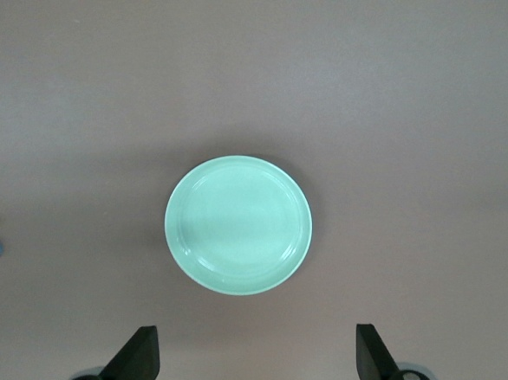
Q1. Looking down the gripper's axis, how far ahead of the tips is the light green plate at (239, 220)? A rough figure will do.
A1. Roughly 31 centimeters.

Q2. Homework: in the wrist camera image, how far above or below the gripper axis is the light green plate? A rough figure will do.
A2. 1 centimeter up.

Q3. Give the lateral move that would center the gripper on the light green plate. A rough figure will do.
A3. 4 centimeters to the left.

